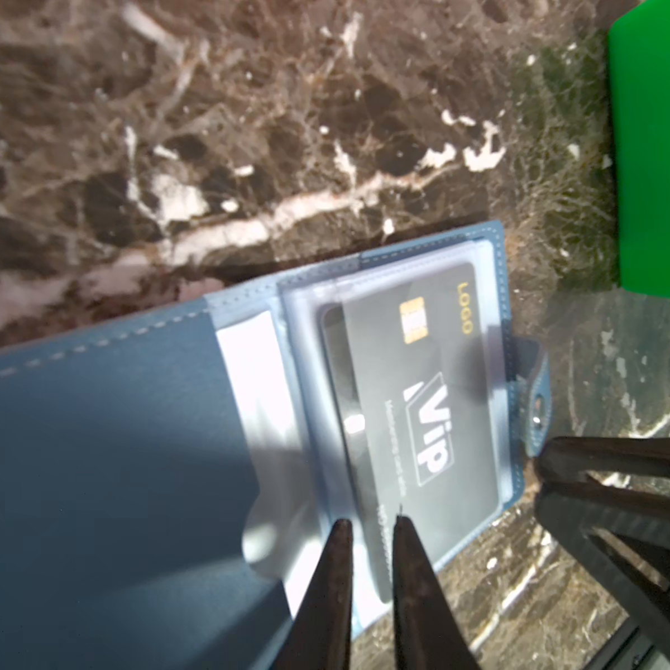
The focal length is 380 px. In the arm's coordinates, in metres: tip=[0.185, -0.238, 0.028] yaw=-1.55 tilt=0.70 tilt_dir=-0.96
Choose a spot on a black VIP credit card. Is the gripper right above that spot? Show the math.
Black VIP credit card: at (404, 343)
Going straight down, the gripper lands at: (330, 506)
Offset right in the picture ≈ 0.018 m
Offset up in the picture ≈ 0.044 m
Picture right, in the arm's axes = (cos(yaw), sin(yaw)) = (cos(-1.55), sin(-1.55)) = (0.021, -1.000)
Picture up, in the arm's axes = (-sin(yaw), cos(yaw)) = (1.000, 0.021)
Move = offset right × picture right + offset up × picture up = 0.018 × (0.021, -1.000) + 0.044 × (1.000, 0.021) = (0.044, -0.017) m
New position = tip + move = (0.185, -0.238) + (0.044, -0.017) = (0.229, -0.255) m
Length of the move = √(0.044² + (-0.017)²) = 0.047 m
Lined up (within 0.02 m)? 0.047 ≥ 0.02, so no
